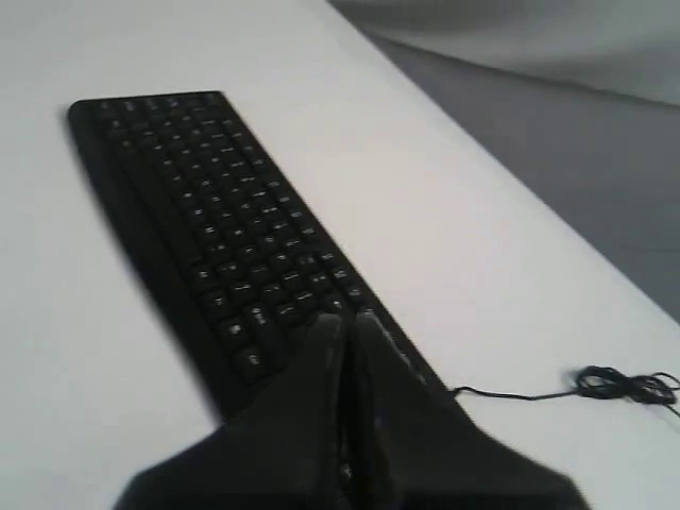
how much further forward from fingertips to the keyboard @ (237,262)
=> about 24.4 centimetres
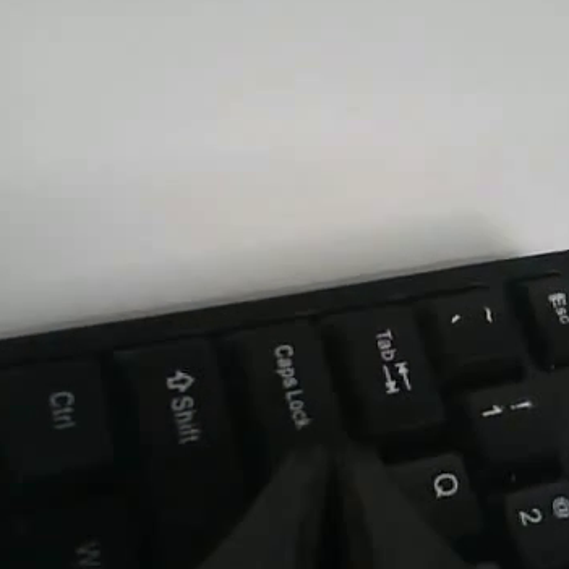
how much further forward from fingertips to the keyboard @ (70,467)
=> about 0.8 centimetres
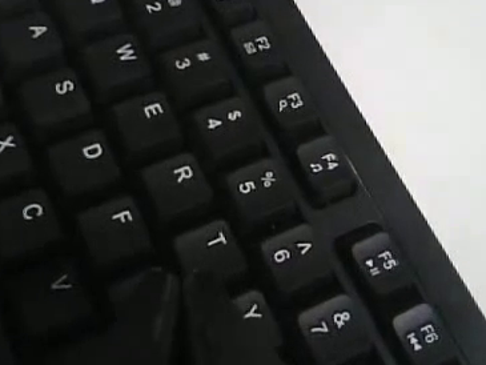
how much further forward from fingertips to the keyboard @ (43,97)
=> about 6.2 centimetres
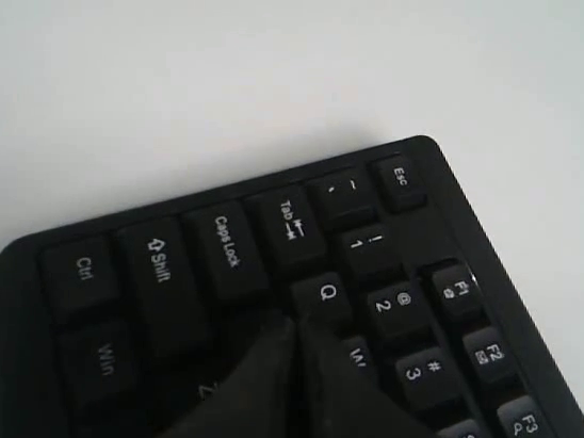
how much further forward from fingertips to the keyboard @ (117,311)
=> about 2.0 centimetres
